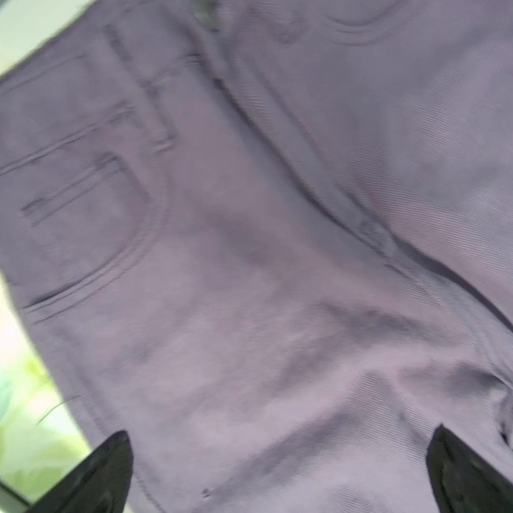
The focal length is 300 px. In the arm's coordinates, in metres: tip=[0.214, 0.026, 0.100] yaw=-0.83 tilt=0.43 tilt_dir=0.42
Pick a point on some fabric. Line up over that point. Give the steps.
Fabric: pixel (324, 241)
Spot straight below the gripper: (254, 342)
Offset right in the image ≈ 0.044 m
Offset up in the image ≈ 0.057 m
Image right, in the arm's axes = (cos(yaw), sin(yaw)) = (cos(-0.83), sin(-0.83)) = (0.675, -0.738)
Image up, in the arm's axes = (-sin(yaw), cos(yaw)) = (0.738, 0.675)
Move = offset right × image right + offset up × image up = 0.044 × (0.675, -0.738) + 0.057 × (0.738, 0.675) = (0.072, 0.006) m
New position = tip + move = (0.214, 0.026) + (0.072, 0.006) = (0.286, 0.032) m
Distance to move = √(0.072² + 0.006²) = 0.072 m
Lined up before the move (within 0.02 m)? 0.072 ≥ 0.02, so no
